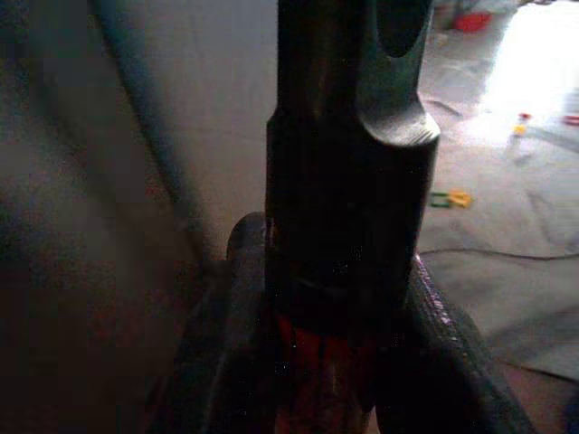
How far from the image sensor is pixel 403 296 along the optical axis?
6.2 centimetres

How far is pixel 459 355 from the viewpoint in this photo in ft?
0.183

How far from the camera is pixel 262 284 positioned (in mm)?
68

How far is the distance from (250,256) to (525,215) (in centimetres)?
133.0

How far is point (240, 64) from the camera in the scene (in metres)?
0.573

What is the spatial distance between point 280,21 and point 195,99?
0.650 m

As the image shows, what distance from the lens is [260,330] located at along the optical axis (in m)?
0.062

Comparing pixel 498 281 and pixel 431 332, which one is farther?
pixel 498 281

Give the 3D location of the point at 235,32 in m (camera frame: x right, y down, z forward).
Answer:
(-0.081, -0.273, 0.538)

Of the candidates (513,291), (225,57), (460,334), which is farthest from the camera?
(513,291)

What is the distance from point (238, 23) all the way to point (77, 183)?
1.088 feet

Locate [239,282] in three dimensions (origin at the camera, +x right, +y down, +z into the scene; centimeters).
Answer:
(-1.0, 1.2, 6.9)

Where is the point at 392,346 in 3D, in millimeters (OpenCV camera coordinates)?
(18, 23, 65)

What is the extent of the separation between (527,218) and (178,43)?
112.1 centimetres

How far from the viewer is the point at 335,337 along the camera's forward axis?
6.1 centimetres

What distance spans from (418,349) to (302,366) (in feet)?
0.067

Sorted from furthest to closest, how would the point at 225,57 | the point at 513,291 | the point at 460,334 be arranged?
the point at 513,291 > the point at 225,57 > the point at 460,334

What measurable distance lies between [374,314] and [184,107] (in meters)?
0.697

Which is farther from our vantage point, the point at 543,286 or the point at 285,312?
the point at 543,286

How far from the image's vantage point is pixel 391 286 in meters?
0.059

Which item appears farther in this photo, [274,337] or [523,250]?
[523,250]

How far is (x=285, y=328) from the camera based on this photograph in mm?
65

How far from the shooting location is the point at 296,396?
0.070 m
